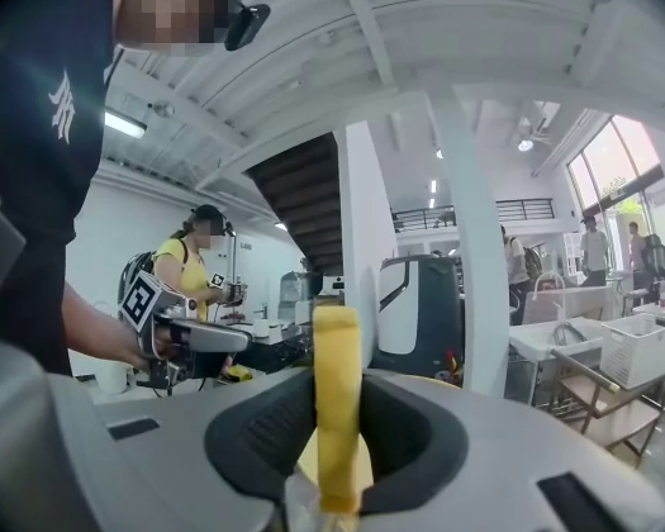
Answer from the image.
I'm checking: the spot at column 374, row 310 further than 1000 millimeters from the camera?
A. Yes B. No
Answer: A. Yes
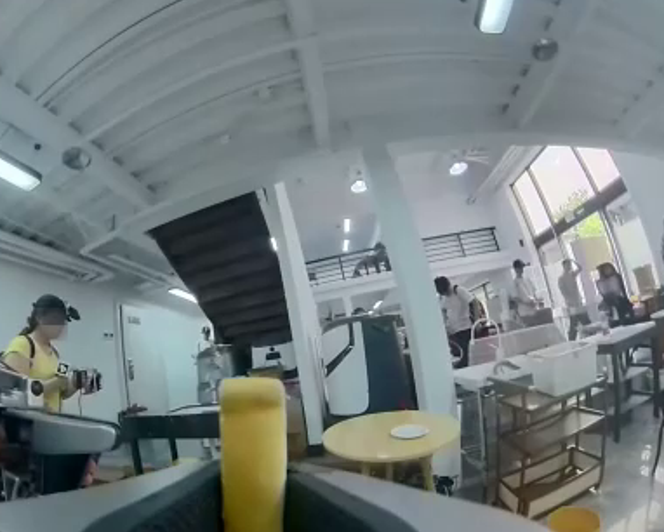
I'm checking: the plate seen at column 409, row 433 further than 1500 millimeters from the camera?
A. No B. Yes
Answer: A. No
